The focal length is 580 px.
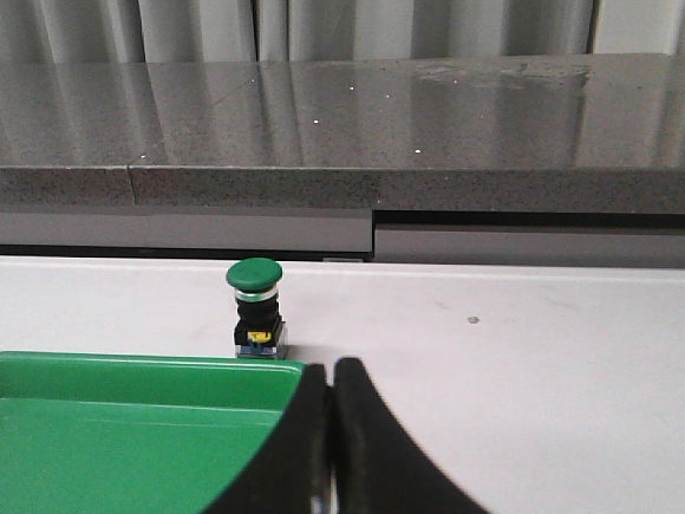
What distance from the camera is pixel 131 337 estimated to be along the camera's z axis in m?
0.46

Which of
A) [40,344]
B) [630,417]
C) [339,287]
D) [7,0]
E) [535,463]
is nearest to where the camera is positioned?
[535,463]

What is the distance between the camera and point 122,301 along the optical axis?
507 millimetres

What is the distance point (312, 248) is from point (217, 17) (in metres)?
0.59

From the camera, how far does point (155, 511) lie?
1.021ft

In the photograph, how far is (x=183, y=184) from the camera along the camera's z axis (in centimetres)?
52.9

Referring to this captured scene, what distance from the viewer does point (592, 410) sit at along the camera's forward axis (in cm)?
37.9

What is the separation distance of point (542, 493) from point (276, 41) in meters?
0.89

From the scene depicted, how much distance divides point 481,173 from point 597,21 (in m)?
0.73

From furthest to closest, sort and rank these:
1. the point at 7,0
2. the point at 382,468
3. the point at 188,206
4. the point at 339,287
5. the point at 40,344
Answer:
1. the point at 7,0
2. the point at 188,206
3. the point at 339,287
4. the point at 40,344
5. the point at 382,468

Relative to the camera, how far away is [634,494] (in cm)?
32.1

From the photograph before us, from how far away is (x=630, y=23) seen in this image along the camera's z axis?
1.03 meters

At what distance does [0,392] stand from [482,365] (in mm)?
332

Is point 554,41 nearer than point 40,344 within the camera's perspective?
No

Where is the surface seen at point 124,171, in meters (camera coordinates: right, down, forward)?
(-0.199, -0.078, 0.528)

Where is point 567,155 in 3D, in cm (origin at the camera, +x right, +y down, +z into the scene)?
(20.0, -9.0, 52.4)

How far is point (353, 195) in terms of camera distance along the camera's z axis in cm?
51.9

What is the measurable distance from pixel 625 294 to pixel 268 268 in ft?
1.01

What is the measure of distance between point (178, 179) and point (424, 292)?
9.59 inches

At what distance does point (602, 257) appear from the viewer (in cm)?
54.2

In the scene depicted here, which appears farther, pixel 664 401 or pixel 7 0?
pixel 7 0

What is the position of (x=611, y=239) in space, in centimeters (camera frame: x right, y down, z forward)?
(24.1, -1.6, 53.3)

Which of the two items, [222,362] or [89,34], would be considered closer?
[222,362]
